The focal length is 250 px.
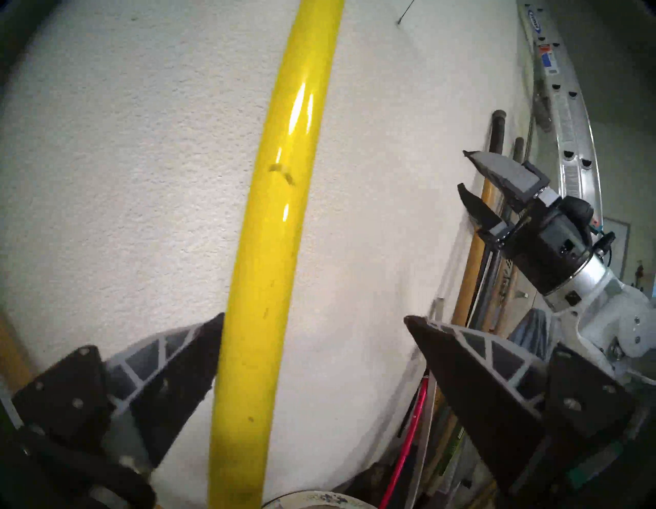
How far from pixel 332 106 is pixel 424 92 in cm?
23.6

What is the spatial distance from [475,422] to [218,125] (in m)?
0.261

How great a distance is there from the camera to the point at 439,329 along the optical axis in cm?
8.7

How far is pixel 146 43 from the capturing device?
15.0 cm

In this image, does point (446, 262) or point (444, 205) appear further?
point (446, 262)

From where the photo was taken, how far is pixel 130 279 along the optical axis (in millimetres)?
190

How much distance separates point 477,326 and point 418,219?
0.492 meters

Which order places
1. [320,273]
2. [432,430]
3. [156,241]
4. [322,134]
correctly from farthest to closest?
[432,430]
[320,273]
[322,134]
[156,241]

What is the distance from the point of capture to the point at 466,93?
1.730ft

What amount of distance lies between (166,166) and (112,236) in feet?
0.234

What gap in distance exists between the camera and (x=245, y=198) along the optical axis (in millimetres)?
244

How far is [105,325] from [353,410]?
48.9 cm

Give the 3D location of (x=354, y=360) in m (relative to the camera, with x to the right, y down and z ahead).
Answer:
(0.052, 0.199, 0.452)

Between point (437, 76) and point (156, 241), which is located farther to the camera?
point (437, 76)

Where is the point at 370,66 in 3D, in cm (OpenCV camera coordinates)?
(6.1, -25.3, 31.1)

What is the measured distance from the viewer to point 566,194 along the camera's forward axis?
0.661 meters

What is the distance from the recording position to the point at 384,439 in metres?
0.700

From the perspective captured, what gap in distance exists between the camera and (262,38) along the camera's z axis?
0.211m

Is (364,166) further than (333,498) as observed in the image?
No

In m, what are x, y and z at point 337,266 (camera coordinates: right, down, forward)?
(0.017, 0.019, 0.362)

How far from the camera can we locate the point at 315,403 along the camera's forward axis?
1.331 feet

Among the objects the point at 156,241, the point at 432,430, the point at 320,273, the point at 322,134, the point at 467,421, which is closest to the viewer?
the point at 467,421

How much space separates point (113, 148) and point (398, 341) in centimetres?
59.8
